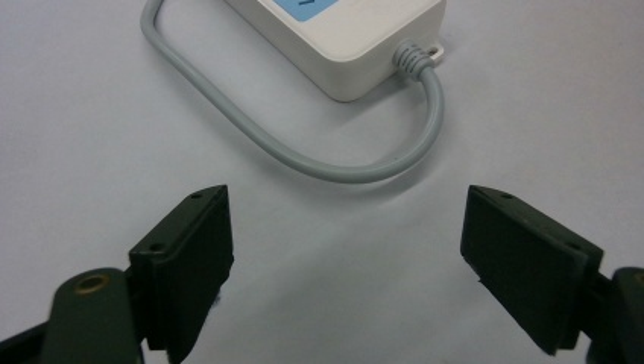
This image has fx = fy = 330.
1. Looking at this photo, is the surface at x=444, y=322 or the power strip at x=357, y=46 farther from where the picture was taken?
The power strip at x=357, y=46.
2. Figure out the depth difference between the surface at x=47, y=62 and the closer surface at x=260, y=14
35 mm.
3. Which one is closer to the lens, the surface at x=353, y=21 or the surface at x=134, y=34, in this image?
The surface at x=353, y=21.
